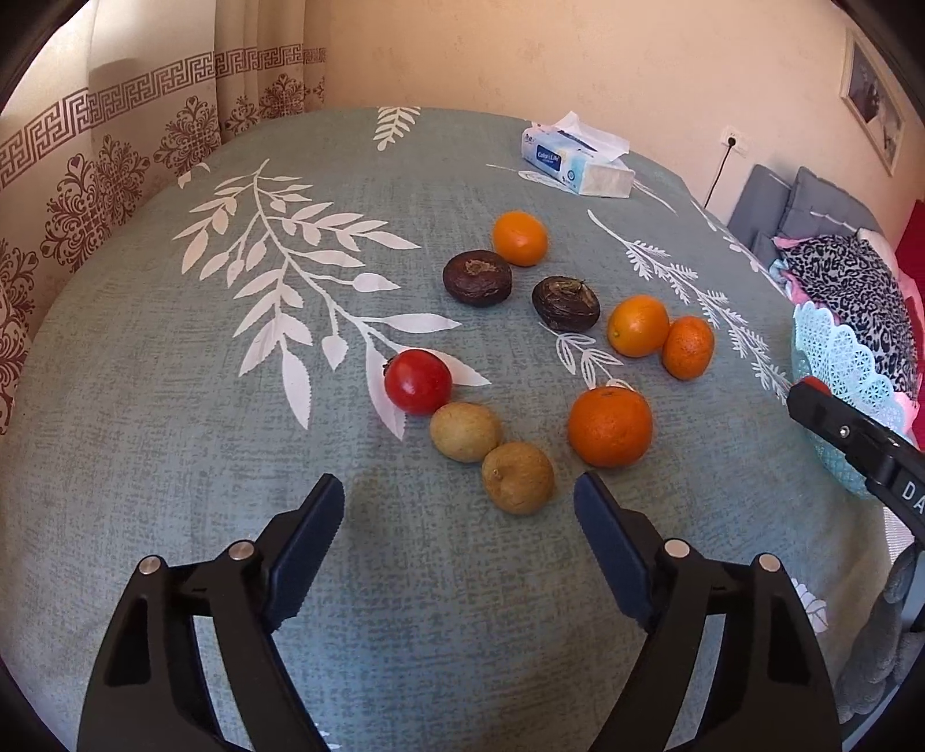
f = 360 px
Operator: If this image were projected onto a thin screen and watched from behind the screen, would the orange @ (611, 419) appear to the left or right of the red tomato @ (419, 379)?
Robot: Left
Operator: If the photo were flipped horizontally, which side would the orange @ (611, 419) be on, left or right?
Robot: Left
Operator: If the tan-brown round fruit @ (518, 476) and the tissue box @ (550, 150) were each packed in a box cut exactly to size, which box would the tan-brown round fruit @ (518, 476) go into, the bigger box or the smaller box?
Robot: The smaller box
Operator: Which would use up more space in a suitcase: the tan-brown round fruit @ (518, 476) or the tissue box @ (550, 150)?
Robot: The tissue box
